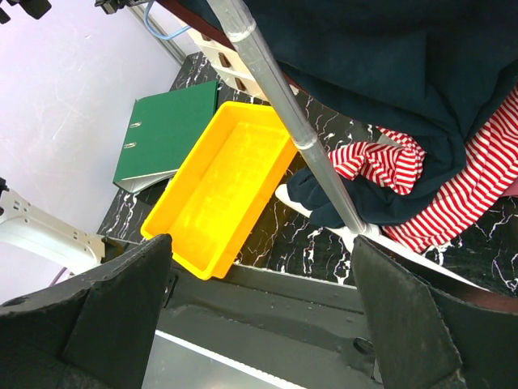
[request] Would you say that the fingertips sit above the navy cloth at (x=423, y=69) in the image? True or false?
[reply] false
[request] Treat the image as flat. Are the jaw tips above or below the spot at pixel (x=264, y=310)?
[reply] above
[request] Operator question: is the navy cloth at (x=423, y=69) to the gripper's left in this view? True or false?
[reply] false
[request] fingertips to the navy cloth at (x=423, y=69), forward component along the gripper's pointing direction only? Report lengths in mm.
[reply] roughly 239 mm
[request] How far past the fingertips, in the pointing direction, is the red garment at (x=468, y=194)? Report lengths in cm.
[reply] roughly 19.7 cm
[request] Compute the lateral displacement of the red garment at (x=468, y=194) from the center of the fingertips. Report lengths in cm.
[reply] right: 28.4 cm
